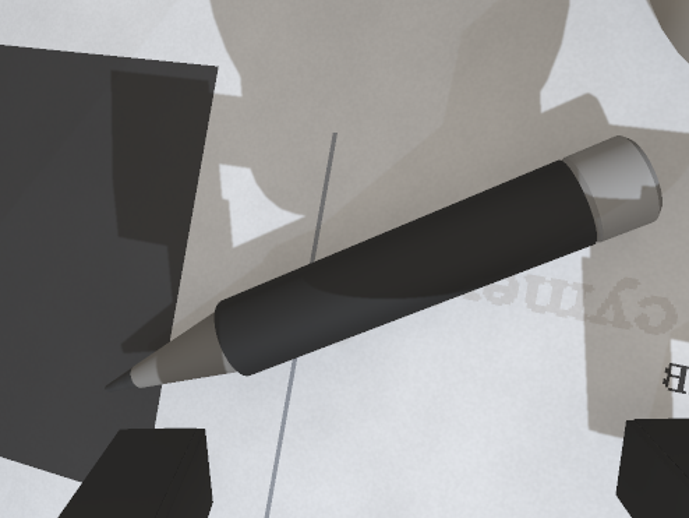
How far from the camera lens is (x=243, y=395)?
0.369 feet

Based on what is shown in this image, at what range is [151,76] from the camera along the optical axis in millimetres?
120

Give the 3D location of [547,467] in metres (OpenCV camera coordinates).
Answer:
(0.037, 0.038, 0.098)

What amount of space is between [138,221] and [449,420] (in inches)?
3.12

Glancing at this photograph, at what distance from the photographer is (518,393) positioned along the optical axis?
0.100 meters

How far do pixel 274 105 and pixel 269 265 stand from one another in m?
0.034

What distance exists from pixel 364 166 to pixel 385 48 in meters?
0.024

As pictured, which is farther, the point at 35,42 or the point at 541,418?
the point at 35,42

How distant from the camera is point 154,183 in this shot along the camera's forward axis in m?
0.119

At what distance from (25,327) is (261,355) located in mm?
66

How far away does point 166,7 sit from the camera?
120 millimetres

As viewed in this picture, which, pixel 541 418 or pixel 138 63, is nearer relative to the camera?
pixel 541 418

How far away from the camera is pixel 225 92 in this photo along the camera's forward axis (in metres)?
0.116

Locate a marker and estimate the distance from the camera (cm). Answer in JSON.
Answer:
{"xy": [416, 265], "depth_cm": 8.9}

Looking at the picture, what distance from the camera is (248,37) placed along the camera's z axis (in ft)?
0.378

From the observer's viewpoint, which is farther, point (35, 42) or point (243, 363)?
point (35, 42)

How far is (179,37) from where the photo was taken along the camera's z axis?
11.9 centimetres

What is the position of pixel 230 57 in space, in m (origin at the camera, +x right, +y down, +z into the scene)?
(-0.025, -0.044, 0.116)
